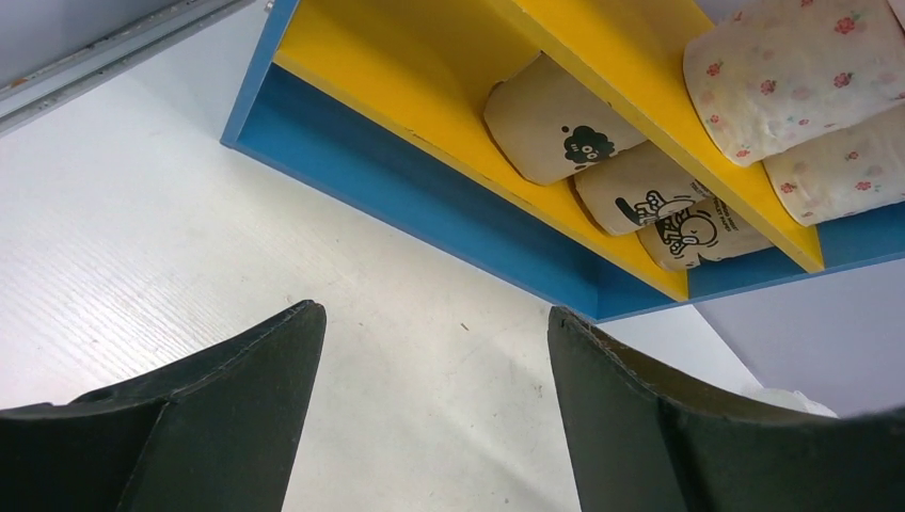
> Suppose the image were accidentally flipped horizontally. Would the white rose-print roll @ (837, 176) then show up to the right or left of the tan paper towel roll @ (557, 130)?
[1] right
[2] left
2
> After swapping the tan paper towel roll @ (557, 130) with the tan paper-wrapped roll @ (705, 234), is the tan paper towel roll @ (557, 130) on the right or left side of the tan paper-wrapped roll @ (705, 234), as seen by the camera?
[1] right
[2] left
1
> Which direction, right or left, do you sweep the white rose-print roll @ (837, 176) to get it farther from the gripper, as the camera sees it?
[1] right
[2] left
1
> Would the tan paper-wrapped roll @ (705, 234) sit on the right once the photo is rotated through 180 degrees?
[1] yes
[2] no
2
